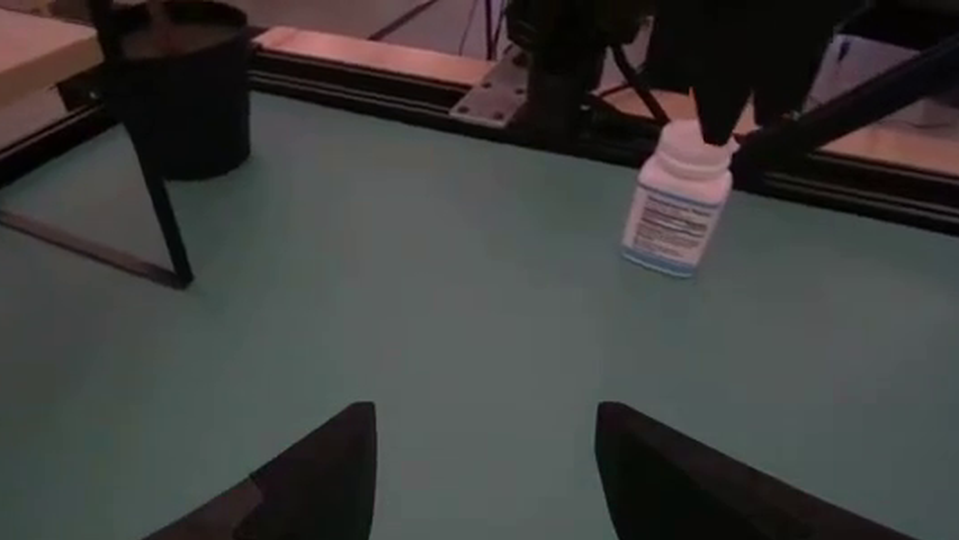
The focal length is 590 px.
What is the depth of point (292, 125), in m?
0.523
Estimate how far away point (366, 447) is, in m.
0.091
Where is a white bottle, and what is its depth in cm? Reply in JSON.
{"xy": [684, 179], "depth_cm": 33.5}
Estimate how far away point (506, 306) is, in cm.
35.0
